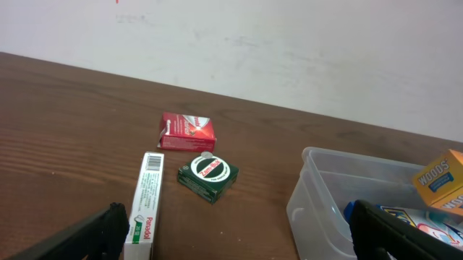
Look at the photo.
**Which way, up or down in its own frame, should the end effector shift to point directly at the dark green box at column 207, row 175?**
You'd move down.

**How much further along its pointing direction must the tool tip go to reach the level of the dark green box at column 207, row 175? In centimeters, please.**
18.9 centimeters.

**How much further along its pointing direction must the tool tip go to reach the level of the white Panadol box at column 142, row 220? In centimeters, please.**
8.4 centimeters.

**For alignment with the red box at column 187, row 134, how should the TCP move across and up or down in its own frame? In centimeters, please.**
The sideways and vertical offset from the gripper's axis to the red box at column 187, row 134 is 7.5 centimeters to the left and 10.0 centimeters down.

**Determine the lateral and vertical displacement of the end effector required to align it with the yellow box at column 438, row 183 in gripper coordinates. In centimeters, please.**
The gripper should go 24.2 centimeters to the right and 10.4 centimeters down.

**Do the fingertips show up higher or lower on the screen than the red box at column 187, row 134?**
In the picture, the fingertips appear lower than the red box at column 187, row 134.

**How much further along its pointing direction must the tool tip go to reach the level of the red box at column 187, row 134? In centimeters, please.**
26.6 centimeters.

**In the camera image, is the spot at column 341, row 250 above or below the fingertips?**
In the camera image, the spot at column 341, row 250 is below the fingertips.

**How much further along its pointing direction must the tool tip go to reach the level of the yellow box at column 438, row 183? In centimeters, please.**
14.9 centimeters.

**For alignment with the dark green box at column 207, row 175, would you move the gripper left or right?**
I'd say left.

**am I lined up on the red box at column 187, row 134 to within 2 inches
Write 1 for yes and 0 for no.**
0

